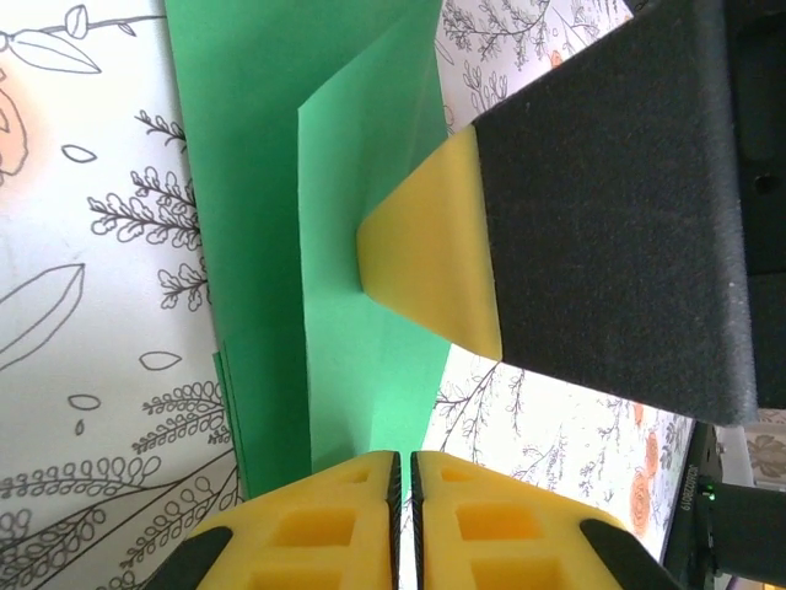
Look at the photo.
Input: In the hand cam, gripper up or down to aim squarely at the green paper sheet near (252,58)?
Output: Move up in the image.
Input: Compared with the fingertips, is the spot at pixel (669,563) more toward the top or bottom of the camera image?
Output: The spot at pixel (669,563) is closer to the bottom edge than the fingertips.
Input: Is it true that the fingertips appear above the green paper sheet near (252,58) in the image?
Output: No.
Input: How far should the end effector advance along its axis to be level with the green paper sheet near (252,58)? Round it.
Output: 4 cm forward.
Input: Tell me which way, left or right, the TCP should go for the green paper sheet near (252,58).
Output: Left!
